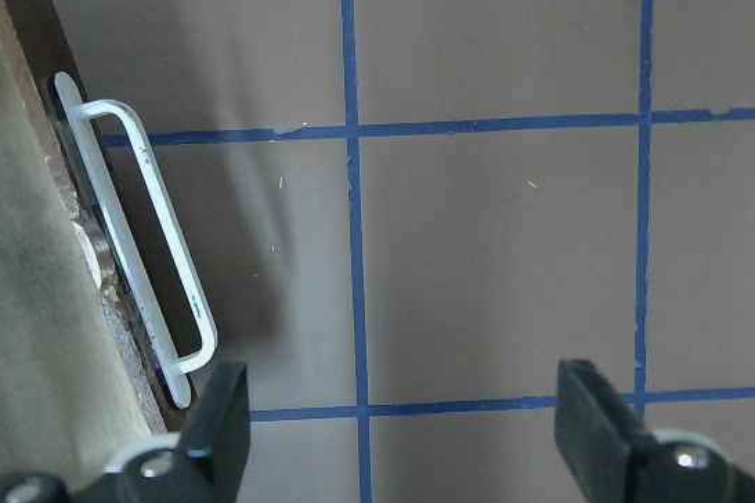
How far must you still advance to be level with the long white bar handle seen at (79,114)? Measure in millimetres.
Roughly 215 millimetres ahead of the tips.
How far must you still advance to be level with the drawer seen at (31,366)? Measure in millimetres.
Roughly 234 millimetres ahead of the tips.
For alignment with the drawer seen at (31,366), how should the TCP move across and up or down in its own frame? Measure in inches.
To line the gripper up with the drawer seen at (31,366) in its own frame, it should move 8.9 inches to the left and 3.9 inches down.
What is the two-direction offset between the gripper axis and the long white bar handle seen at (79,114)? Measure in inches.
The gripper should go 6.7 inches to the left and 2.4 inches up.
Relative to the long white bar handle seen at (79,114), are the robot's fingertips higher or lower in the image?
The robot's fingertips are lower in the image.
